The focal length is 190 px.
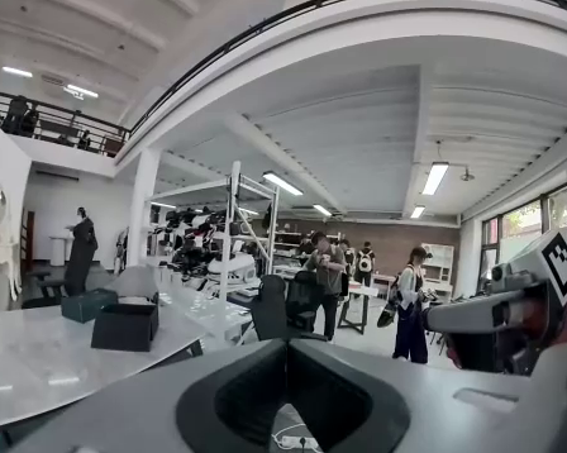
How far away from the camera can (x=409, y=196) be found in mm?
3625

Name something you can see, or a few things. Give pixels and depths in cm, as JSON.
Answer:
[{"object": "box", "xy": [124, 323], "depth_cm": 49.8}]

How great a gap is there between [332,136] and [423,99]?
1.332 m

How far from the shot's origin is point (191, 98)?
1.924 m

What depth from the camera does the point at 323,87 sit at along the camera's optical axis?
66.91 inches

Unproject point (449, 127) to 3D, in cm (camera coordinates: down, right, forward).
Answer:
(-120.1, 190.8, 169.4)

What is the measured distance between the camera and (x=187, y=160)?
3.707 metres

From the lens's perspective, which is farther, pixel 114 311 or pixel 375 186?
pixel 375 186

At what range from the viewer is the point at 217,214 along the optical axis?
5.511 feet

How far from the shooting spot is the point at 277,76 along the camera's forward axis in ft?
4.330

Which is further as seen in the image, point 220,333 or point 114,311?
point 220,333

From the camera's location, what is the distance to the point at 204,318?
1.691 meters

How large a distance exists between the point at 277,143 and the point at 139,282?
258.5cm

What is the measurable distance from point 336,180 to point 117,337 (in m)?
4.161

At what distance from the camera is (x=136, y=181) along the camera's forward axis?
2.588 metres

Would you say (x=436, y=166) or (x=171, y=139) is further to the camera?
(x=171, y=139)

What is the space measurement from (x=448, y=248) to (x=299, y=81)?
18.181ft

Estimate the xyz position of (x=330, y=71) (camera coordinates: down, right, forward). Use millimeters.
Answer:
(-1157, 343, 1209)
